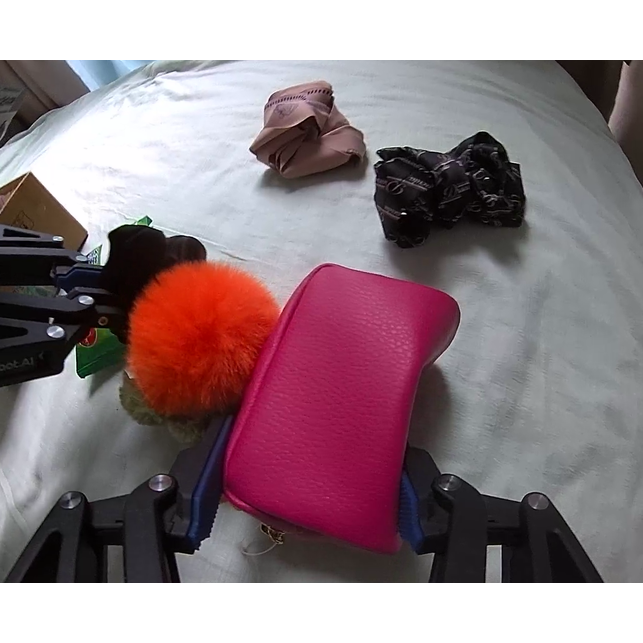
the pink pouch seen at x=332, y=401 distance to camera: 9 cm
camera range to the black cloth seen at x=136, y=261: 11 cm
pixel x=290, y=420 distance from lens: 9 cm
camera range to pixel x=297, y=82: 29 cm
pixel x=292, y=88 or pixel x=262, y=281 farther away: pixel x=292, y=88
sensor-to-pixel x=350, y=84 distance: 26 cm
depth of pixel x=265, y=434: 9 cm
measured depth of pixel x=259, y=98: 28 cm
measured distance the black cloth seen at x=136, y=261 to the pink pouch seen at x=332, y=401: 10 cm
